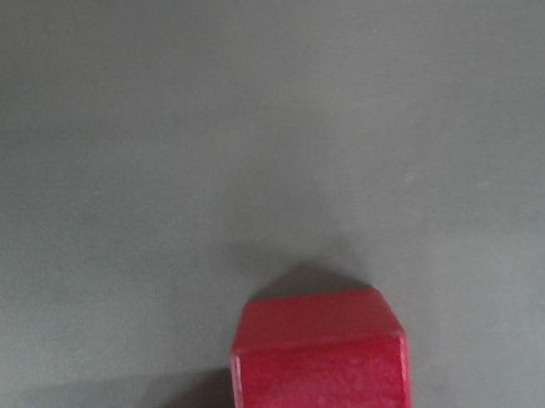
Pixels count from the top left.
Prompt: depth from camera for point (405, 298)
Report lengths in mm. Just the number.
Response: 246

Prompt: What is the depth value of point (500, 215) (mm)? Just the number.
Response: 241

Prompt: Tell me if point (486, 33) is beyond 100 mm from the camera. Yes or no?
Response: Yes

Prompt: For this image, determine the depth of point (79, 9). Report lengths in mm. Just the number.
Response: 232

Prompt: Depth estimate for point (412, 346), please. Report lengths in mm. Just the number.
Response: 249

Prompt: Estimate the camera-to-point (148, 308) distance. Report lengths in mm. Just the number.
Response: 247

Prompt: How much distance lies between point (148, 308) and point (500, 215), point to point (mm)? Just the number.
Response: 153

